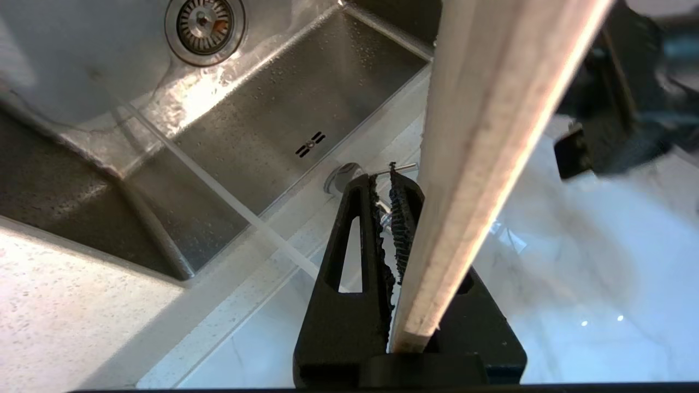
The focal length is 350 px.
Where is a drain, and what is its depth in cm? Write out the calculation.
Location: (205, 22)
Edges: (166, 33), (243, 33)
Size in pixels = 243 - 166 = 77 px
Physical size ≈ 10.9 cm
Distance = focal length · physical size / size in pixels = 350 · 10.9 / 77 = 49.5 cm
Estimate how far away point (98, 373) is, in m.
0.409
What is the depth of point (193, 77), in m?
0.506
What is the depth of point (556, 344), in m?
0.479
